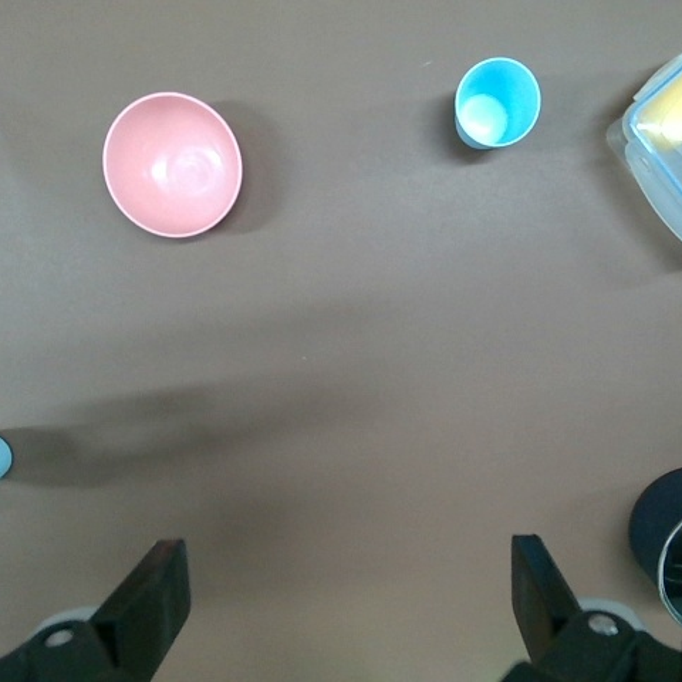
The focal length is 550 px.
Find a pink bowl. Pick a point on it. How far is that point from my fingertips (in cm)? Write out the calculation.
Where the fingertips would meet: pixel (351, 543), depth ≈ 16.4 cm
Pink bowl: pixel (172, 152), depth ≈ 56.3 cm
Forward = object depth − fingertip depth = 56.3 − 16.4 = 39.9 cm
Right of the fingertips ≈ -21.1 cm
Down from the fingertips ≈ -25.6 cm
Straight-line distance = √(forward² + right² + down²) = √(39.9² + (-21.1)² + (-25.6)²) = 51.9 cm
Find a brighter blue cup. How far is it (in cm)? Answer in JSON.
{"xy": [496, 98], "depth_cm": 56.1}
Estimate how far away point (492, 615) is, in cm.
67.8
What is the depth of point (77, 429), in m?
0.633
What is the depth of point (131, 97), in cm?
56.7
